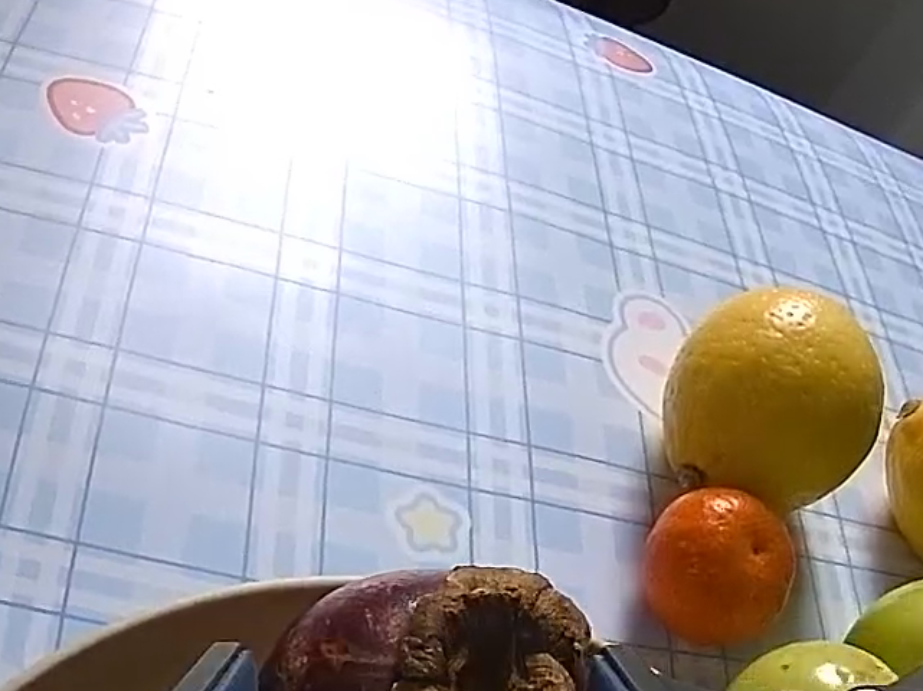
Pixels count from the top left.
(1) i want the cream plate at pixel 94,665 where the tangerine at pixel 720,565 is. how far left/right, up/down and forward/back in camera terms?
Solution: Right by 11.7 centimetres, up by 0.5 centimetres, forward by 7.0 centimetres.
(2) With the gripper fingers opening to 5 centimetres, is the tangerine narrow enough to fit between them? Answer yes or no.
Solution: Yes.
